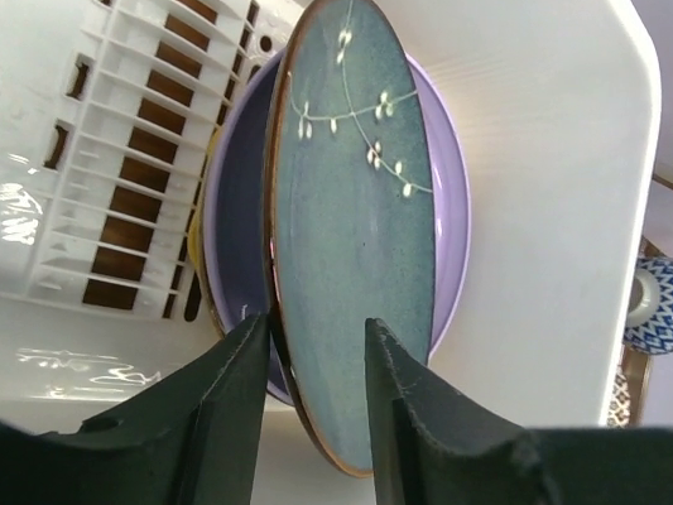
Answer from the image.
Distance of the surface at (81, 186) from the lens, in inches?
8.5 in
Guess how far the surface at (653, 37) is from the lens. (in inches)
12.0 in
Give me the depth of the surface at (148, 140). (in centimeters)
23.2 cm
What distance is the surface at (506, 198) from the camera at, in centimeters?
33.2 cm
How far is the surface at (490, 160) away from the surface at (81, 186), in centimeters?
25.7 cm
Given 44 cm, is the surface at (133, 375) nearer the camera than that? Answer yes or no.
Yes
